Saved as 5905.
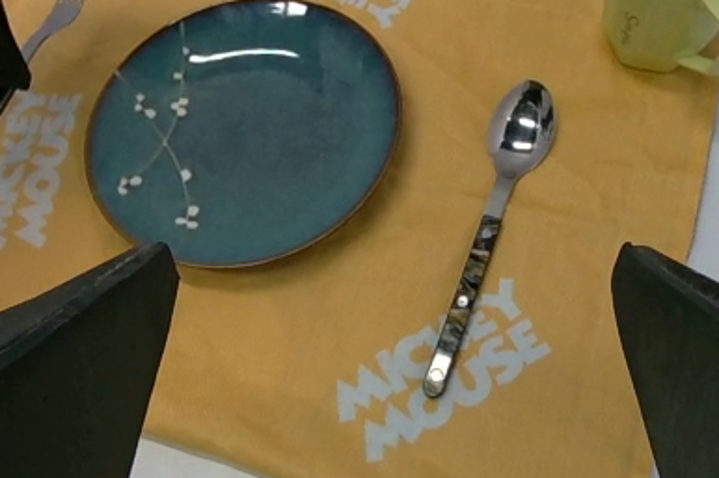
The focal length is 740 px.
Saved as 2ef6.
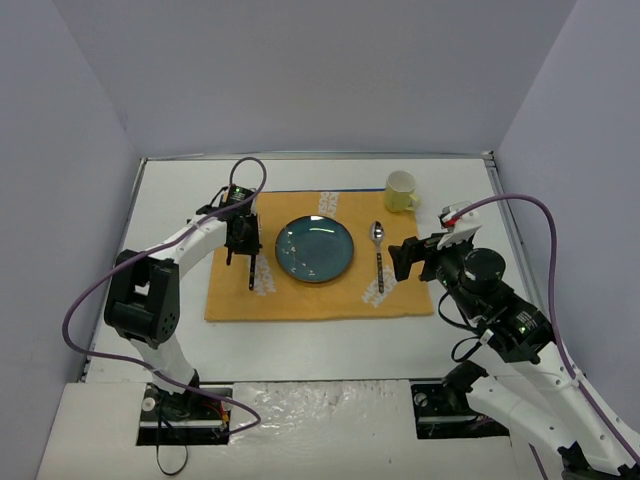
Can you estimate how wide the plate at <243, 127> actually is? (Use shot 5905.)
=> ~209 millimetres
